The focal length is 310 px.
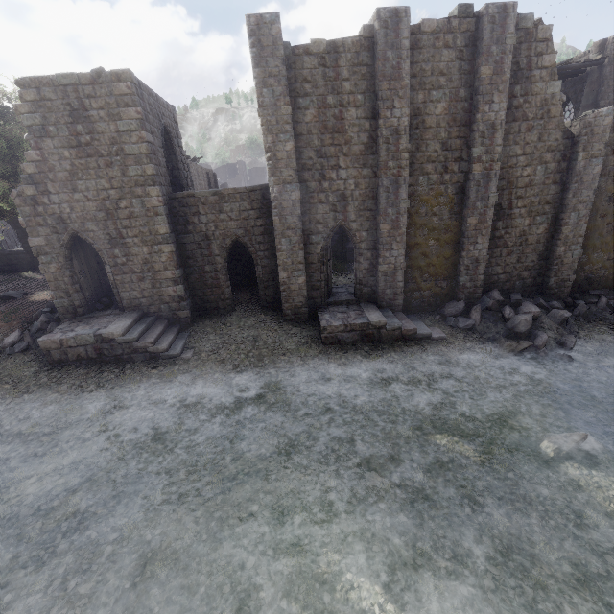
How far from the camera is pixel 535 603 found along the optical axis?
6.23 meters

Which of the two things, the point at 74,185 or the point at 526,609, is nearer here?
the point at 526,609

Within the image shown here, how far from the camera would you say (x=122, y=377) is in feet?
41.2

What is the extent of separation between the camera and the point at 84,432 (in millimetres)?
10523

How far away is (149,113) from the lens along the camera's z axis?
13367 millimetres

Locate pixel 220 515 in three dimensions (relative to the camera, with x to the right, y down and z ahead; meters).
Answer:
(-2.27, 5.46, 8.03)

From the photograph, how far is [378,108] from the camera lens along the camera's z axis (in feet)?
42.3

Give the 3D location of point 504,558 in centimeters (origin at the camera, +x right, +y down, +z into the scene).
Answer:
(448, 572, 697)

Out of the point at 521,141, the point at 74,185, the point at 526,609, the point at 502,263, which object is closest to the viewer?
the point at 526,609

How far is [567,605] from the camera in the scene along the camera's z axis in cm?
616

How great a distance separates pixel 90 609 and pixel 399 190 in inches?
648

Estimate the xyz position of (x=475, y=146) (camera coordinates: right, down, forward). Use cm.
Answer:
(749, -714, 1365)

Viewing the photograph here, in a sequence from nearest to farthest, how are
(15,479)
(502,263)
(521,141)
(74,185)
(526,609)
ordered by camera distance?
1. (526,609)
2. (15,479)
3. (74,185)
4. (521,141)
5. (502,263)

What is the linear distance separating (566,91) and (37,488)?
108 ft

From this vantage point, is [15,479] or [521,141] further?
[521,141]

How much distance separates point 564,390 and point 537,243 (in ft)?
25.8

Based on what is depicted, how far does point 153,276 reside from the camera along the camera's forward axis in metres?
14.7

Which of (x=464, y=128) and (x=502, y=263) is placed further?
(x=502, y=263)

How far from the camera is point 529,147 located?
560 inches

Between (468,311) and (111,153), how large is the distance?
59.9ft

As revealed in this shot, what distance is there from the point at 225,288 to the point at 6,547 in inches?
457

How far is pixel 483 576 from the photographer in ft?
21.9

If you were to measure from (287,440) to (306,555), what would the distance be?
341 cm
